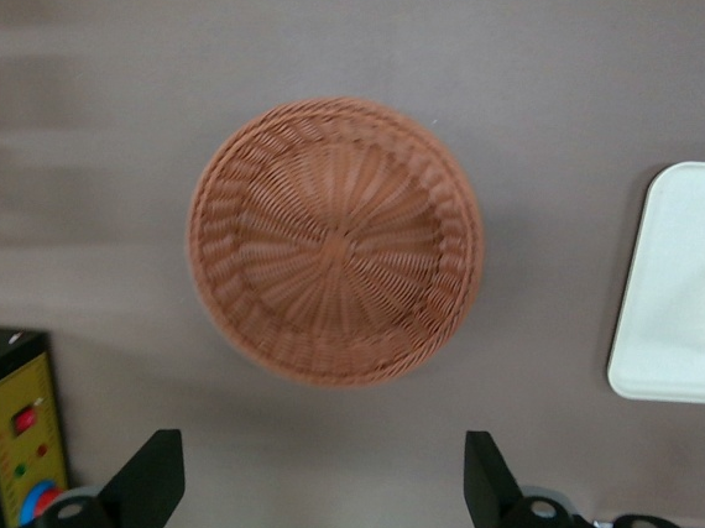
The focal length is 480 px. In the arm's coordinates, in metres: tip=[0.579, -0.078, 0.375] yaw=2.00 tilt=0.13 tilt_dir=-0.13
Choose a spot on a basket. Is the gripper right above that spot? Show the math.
Basket: at (337, 240)
Going straight down, the gripper lands at: (372, 241)
Gap right in the picture ≈ -0.038 m
Gap up in the picture ≈ 0.001 m
Picture right, in the arm's axes = (cos(yaw), sin(yaw)) = (cos(2.00), sin(2.00)) = (-0.416, 0.909)
Picture up, in the arm's axes = (-sin(yaw), cos(yaw)) = (-0.909, -0.416)
Move = gap right × picture right + gap up × picture up = -0.038 × (-0.416, 0.909) + 0.001 × (-0.909, -0.416) = (0.015, -0.035) m
Target = tip + move = (0.579, -0.078) + (0.015, -0.035) = (0.594, -0.113) m
Length of the move = √(0.015² + (-0.035)²) = 0.038 m
Lined up (within 0.02 m)? 0.038 ≥ 0.02, so no
